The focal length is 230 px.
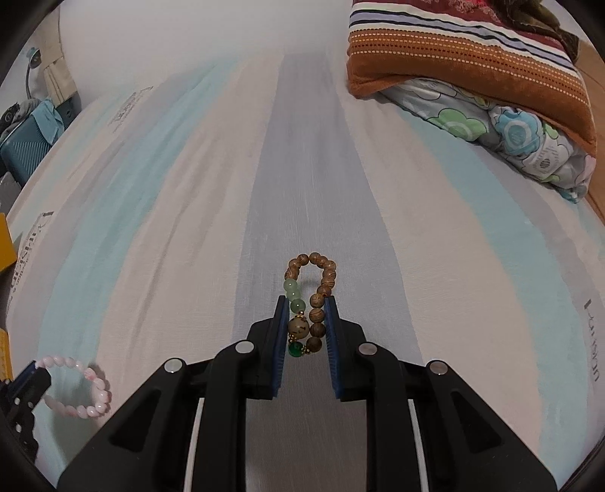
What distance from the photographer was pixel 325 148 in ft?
1.07

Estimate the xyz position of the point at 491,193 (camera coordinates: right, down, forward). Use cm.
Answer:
(30.2, -8.7, 29.0)

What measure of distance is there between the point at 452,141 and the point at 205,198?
0.48 m

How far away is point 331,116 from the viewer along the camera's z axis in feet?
1.31

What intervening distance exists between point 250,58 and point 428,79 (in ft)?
2.00

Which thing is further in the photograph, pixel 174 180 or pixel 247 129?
pixel 247 129

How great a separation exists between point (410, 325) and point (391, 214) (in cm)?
12.7

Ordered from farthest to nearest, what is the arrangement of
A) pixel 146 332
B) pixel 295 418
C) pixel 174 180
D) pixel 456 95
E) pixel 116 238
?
pixel 456 95, pixel 174 180, pixel 116 238, pixel 146 332, pixel 295 418

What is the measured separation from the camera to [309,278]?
19.4cm

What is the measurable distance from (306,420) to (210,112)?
1.763 ft

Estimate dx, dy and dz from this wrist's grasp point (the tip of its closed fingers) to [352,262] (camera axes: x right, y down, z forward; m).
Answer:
(0.038, -0.023, 0.078)

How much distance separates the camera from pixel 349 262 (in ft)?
0.68

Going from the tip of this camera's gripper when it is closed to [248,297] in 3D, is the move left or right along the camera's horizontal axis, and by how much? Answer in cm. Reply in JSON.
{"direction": "left", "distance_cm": 5.0}

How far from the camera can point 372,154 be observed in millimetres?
322

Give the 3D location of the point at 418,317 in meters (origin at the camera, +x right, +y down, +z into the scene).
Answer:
(0.092, 0.059, 0.174)

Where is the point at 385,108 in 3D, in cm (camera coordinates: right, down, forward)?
(17.6, -31.8, 44.8)

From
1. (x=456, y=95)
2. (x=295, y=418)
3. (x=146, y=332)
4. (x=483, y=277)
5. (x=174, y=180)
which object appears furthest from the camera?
(x=456, y=95)

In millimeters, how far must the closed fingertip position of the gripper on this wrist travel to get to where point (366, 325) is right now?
66

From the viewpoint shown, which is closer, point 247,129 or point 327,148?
point 327,148

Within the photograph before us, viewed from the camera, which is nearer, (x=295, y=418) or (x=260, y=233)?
(x=295, y=418)

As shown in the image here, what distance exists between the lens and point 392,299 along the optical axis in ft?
0.61

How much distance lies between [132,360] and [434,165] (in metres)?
0.46

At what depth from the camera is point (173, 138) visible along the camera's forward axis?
352 millimetres

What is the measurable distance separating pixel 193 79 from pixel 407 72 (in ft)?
2.10

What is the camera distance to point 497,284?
19.1 centimetres

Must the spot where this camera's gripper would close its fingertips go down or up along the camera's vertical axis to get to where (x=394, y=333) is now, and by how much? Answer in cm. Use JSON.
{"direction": "down", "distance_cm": 3.2}

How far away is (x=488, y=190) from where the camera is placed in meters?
0.29
